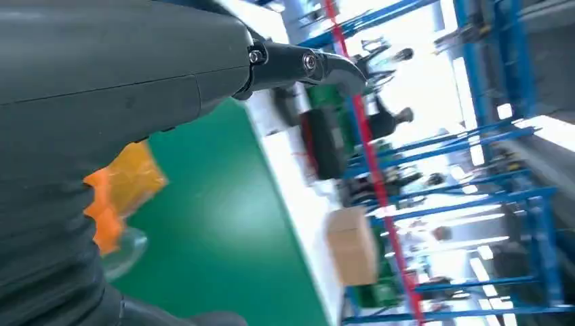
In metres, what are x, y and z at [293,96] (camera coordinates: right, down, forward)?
(0.006, -0.197, 0.836)

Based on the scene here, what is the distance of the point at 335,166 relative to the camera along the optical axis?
1017 millimetres

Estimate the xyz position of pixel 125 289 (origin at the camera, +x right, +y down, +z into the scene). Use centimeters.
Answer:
(-17.6, 13.2, 30.3)

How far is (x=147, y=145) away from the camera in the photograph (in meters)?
0.380

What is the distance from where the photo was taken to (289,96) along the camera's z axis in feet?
2.682

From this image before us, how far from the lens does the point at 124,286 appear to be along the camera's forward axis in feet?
0.995

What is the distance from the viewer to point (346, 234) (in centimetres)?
98.3

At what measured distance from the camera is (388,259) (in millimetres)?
2789

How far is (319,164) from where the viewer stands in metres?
1.025

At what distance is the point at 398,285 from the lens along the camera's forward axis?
2769 mm

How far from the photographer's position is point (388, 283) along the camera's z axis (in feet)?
8.990
